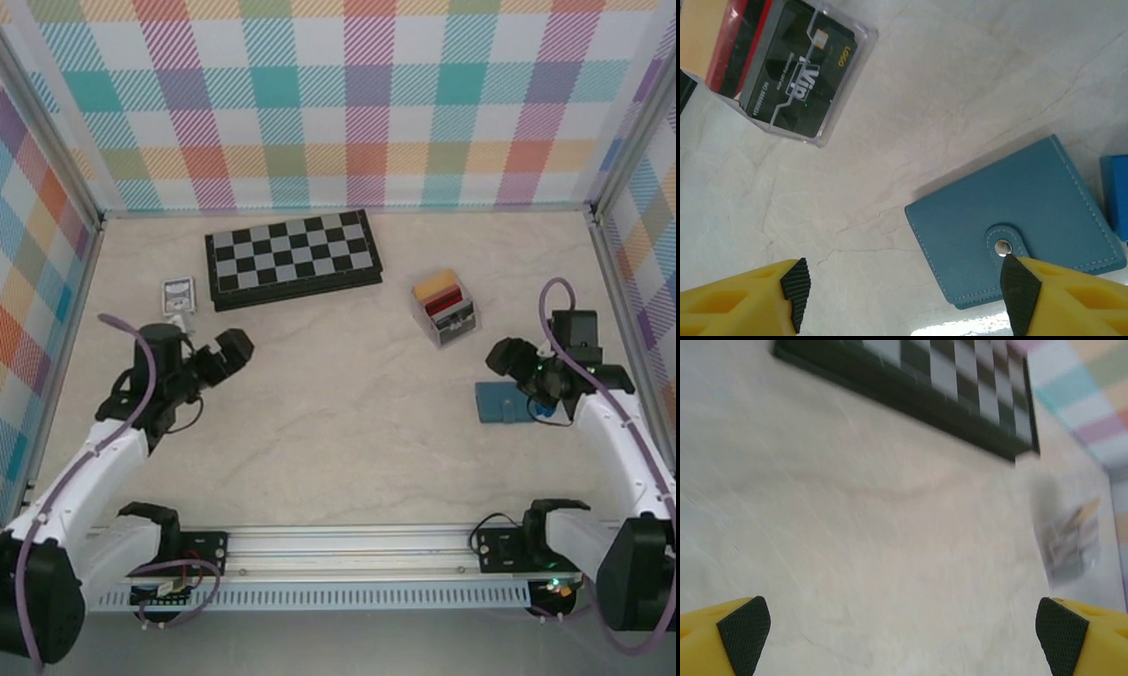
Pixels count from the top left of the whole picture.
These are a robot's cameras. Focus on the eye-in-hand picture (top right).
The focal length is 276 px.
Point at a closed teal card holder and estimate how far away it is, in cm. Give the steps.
Location: (1016, 224)
Edges: (934, 275), (1092, 198)
Apparent span = √((1092 − 934)² + (275 − 198)²) = 176 px
True span ≈ 10.4 cm
Distance from the camera = focal length × true span / apparent span = 276 × 10.4 / 176 = 16.3 cm
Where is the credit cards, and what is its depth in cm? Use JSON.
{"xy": [792, 63], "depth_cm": 19.7}
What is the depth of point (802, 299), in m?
0.089
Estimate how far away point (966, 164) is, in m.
0.186
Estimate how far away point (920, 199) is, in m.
0.187
